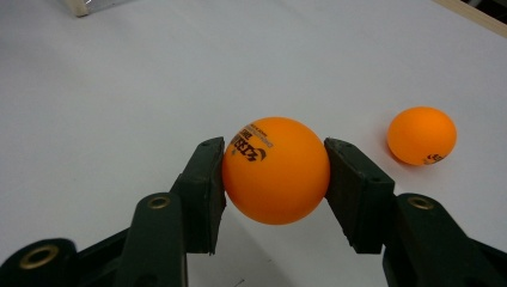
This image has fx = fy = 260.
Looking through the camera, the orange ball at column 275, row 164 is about 3 inches away.
